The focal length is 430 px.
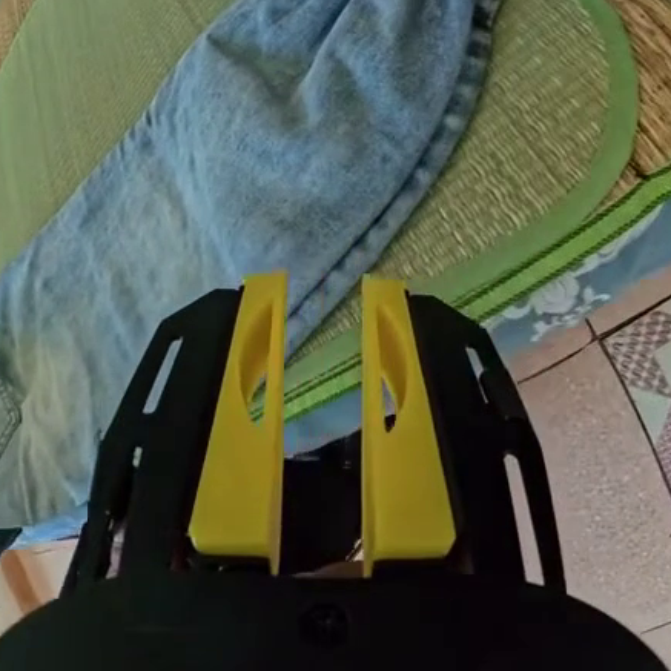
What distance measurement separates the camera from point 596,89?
0.143 meters

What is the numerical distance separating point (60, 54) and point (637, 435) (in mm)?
953

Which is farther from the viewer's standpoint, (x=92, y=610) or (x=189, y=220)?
(x=189, y=220)

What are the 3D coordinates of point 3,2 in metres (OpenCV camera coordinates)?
(-0.578, -0.557, 0.459)

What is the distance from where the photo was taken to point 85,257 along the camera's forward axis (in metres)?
0.329

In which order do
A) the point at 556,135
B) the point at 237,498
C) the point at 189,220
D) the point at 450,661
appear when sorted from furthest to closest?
the point at 189,220 > the point at 556,135 > the point at 237,498 > the point at 450,661

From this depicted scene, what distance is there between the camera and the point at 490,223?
17.5 cm

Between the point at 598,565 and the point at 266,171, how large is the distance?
830 millimetres

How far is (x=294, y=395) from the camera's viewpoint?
23.5 centimetres

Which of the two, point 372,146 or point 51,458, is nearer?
point 372,146

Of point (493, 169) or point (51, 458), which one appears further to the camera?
point (51, 458)

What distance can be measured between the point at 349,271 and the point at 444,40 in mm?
117

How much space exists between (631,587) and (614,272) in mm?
769

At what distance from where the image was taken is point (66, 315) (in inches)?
13.85

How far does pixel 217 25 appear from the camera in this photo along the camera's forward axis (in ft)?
0.717

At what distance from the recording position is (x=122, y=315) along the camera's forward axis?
0.302m

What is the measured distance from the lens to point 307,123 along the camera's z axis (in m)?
0.199

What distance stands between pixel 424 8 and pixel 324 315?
0.511ft

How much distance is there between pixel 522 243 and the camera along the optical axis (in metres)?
0.170

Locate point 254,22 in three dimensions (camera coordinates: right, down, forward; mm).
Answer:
(-47, -179, 204)

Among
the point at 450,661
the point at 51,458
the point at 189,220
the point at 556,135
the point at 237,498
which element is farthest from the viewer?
the point at 51,458

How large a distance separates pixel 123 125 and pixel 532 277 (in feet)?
1.076

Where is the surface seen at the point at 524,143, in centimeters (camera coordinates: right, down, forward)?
(8.2, -8.0, 16.3)
